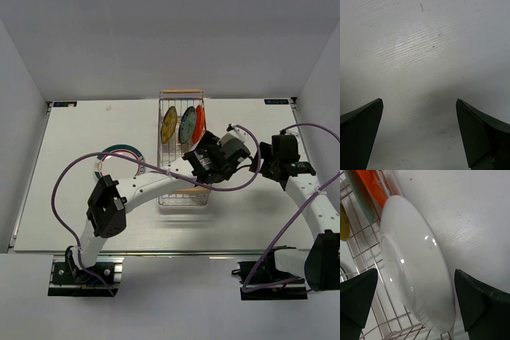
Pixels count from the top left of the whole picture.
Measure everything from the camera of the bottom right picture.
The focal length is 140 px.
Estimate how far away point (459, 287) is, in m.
0.13
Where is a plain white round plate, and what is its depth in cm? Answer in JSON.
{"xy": [412, 251], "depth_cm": 13.5}
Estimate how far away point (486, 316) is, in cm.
7.7
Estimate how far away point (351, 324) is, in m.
0.10
